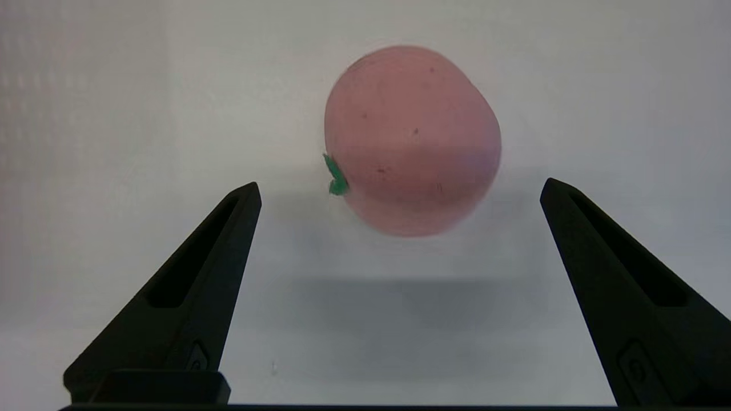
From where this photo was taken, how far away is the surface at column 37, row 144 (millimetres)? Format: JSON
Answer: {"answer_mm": 167}
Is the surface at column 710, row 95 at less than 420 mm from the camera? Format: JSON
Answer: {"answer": true}
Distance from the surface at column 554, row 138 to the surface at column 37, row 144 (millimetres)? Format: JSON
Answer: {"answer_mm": 240}
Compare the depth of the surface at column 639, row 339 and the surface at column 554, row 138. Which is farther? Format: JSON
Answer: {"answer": "surface at column 554, row 138"}
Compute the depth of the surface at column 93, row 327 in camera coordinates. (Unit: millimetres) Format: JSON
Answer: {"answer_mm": 174}
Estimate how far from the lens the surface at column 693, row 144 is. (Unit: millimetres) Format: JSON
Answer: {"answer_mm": 179}
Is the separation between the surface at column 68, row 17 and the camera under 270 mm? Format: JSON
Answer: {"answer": true}
